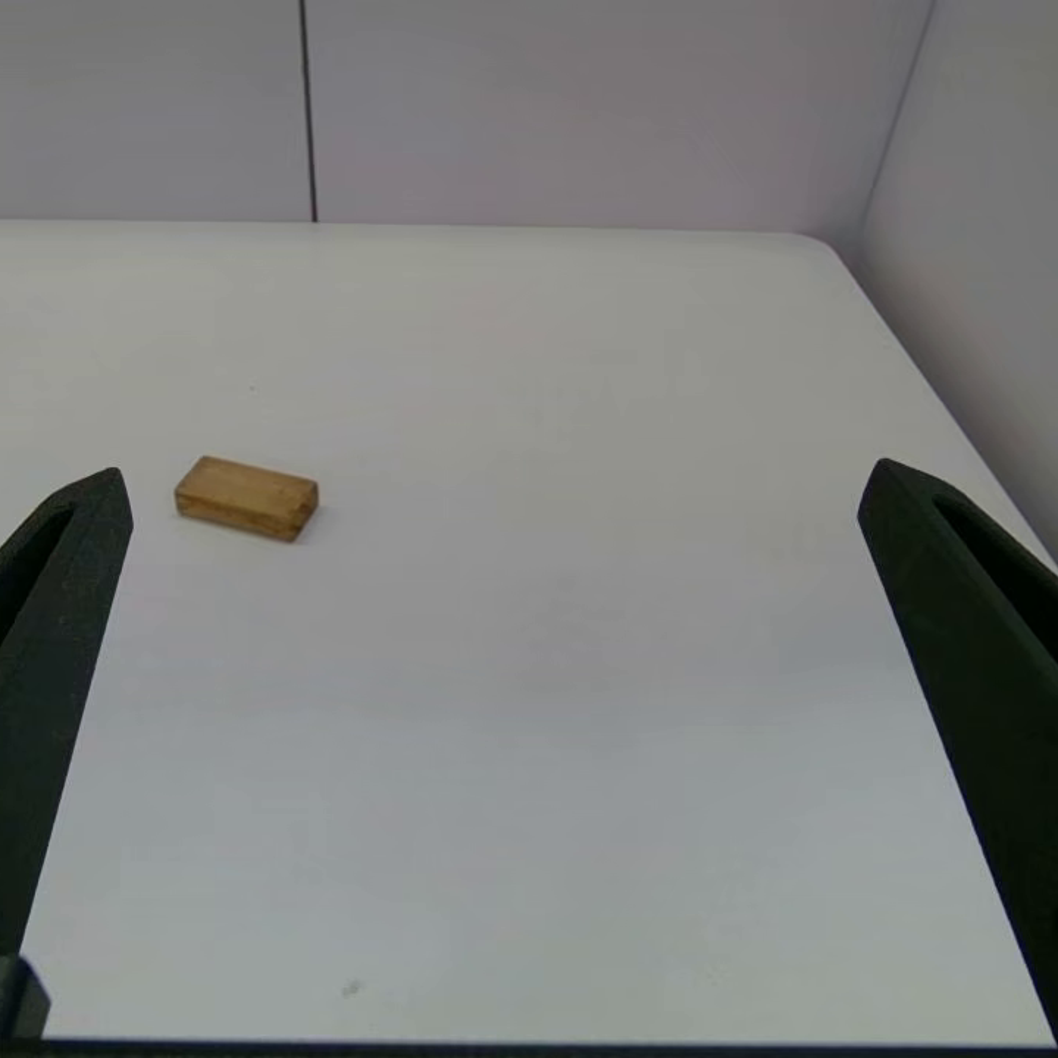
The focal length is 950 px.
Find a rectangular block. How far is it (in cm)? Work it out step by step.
Position in the image: (249, 497)
Opposite edges: (180, 481), (310, 513)
Apparent size = √((310 - 180)² + (513 - 481)²) = 134 px
Physical size ≈ 5.9 cm
Depth = focal length × physical size / apparent size = 950 × 5.9 / 134 = 41.8 cm
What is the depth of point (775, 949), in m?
0.264
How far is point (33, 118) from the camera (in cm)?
61.7
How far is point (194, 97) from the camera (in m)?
0.604
